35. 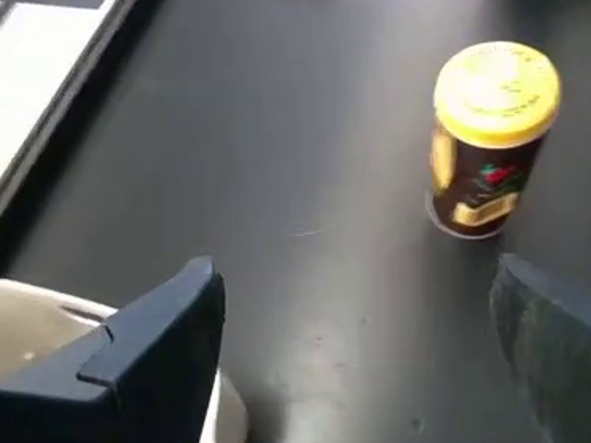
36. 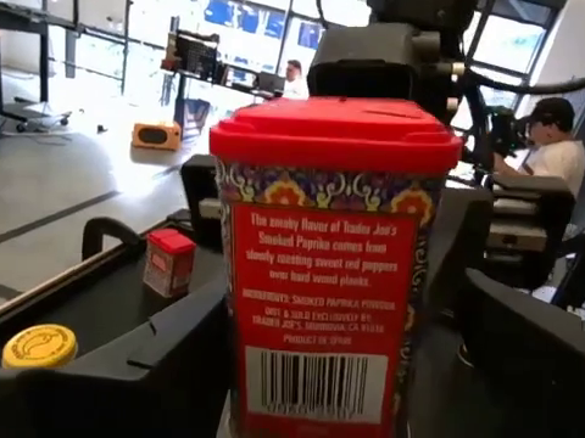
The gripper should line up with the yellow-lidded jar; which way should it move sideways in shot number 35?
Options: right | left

right

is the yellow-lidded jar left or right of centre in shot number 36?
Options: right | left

left

